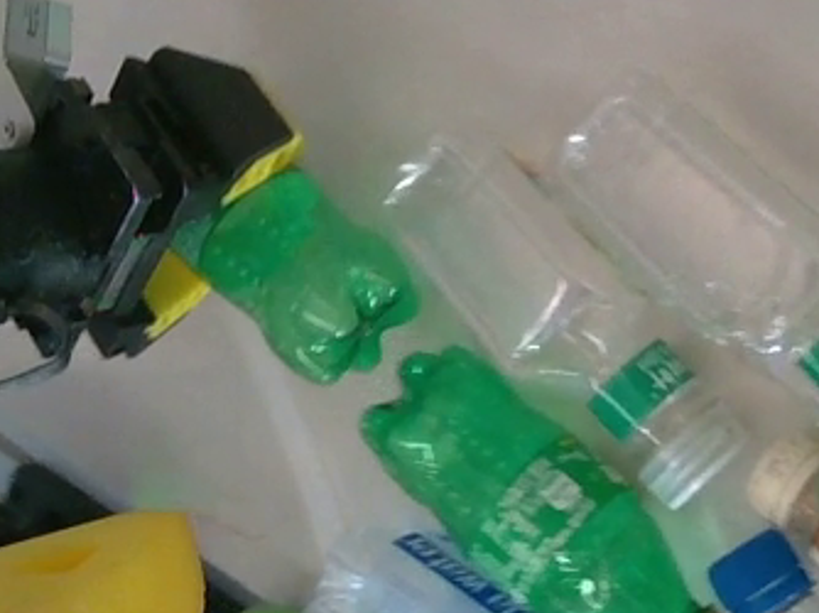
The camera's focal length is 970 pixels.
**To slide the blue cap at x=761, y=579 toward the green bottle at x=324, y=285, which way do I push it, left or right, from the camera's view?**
left

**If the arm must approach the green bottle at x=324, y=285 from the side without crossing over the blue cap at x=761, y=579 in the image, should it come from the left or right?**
left

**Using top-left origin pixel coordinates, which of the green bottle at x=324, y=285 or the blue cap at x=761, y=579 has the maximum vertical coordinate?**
the blue cap

